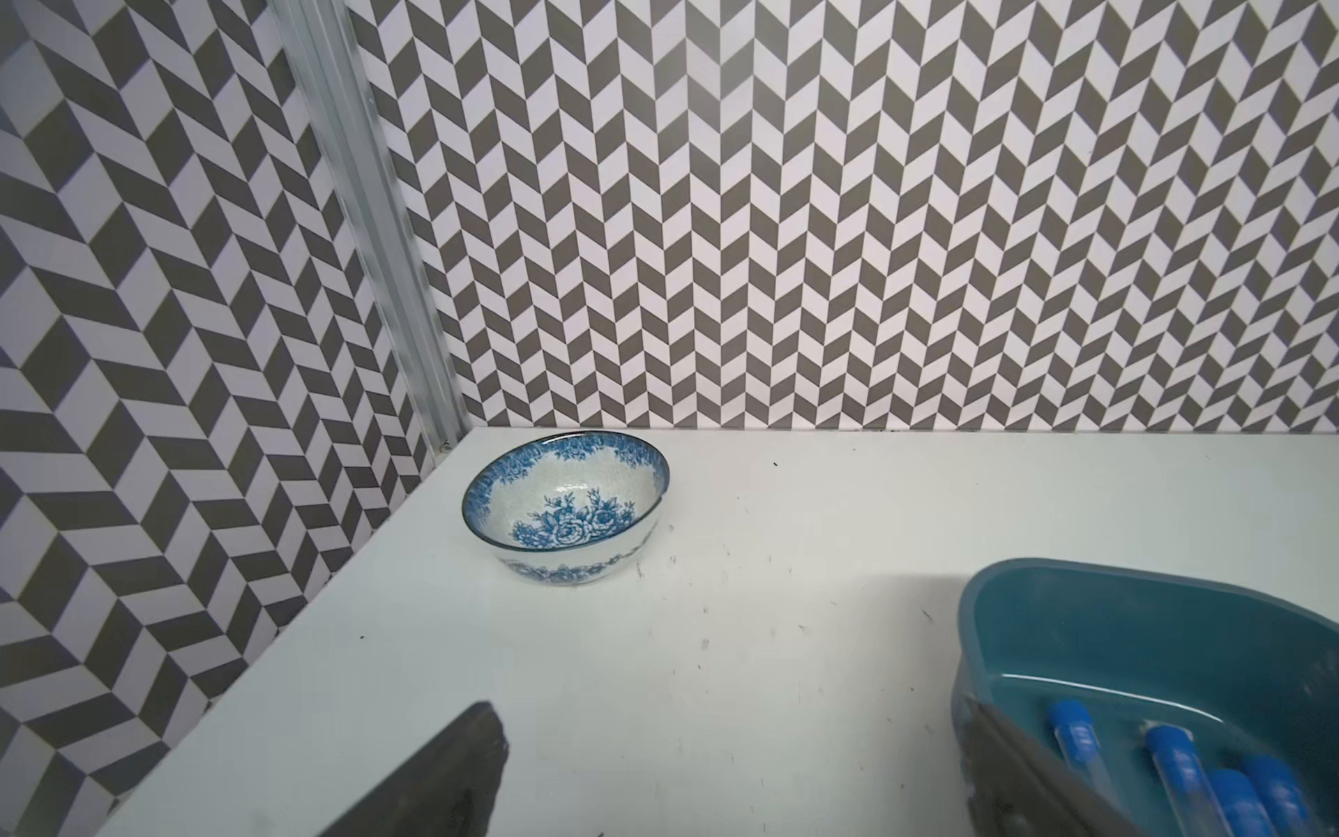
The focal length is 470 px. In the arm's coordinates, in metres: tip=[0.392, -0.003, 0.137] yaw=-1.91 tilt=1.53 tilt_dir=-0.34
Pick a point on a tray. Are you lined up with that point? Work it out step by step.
Tray: pixel (1088, 600)
Going straight down, the gripper lands: below the image
Offset right in the image ≈ 0.182 m
Offset up in the image ≈ 0.103 m
Image right, in the arm's axes = (cos(yaw), sin(yaw)) = (cos(-1.91), sin(-1.91)) = (-0.333, -0.943)
Image up, in the arm's axes = (-sin(yaw), cos(yaw)) = (0.943, -0.333)
Move = offset right × image right + offset up × image up = 0.182 × (-0.333, -0.943) + 0.103 × (0.943, -0.333) = (0.037, -0.206) m
Target = tip + move = (0.392, -0.003) + (0.037, -0.206) = (0.429, -0.209) m
Length of the move = √(0.037² + (-0.206)²) = 0.209 m
Lined up (within 0.02 m)? 0.209 ≥ 0.02, so no
